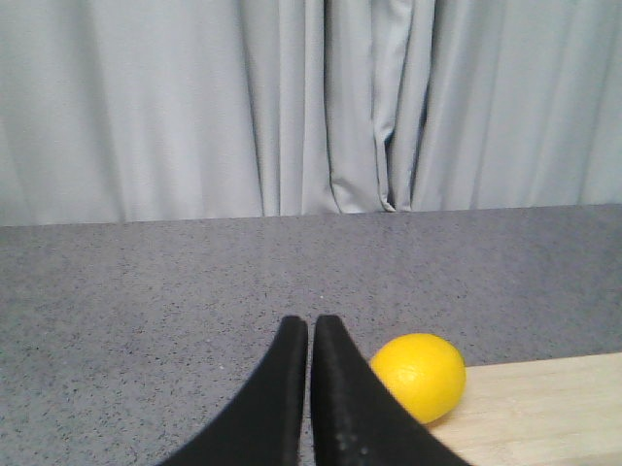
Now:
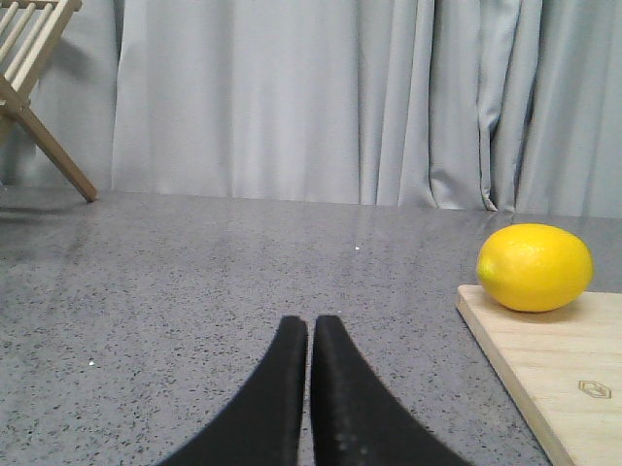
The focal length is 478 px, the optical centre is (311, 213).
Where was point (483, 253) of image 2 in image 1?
hidden
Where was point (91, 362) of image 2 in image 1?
out of view
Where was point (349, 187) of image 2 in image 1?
[250, 200]
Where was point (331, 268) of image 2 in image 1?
[233, 345]
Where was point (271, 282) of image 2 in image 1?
[172, 384]
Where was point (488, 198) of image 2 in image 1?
[386, 202]
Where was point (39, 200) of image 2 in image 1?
out of view
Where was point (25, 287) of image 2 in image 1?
out of view
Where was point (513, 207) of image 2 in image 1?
[409, 207]
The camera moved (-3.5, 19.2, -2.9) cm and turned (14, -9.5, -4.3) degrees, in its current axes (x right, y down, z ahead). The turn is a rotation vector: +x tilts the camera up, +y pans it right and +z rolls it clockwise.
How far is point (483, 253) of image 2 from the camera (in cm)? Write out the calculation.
Match in image 1: hidden, so can't triangulate
Depth by eye ~ 36.0 cm
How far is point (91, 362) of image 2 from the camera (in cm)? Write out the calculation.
Match in image 1: out of view, so can't triangulate
Depth by eye ~ 30.7 cm
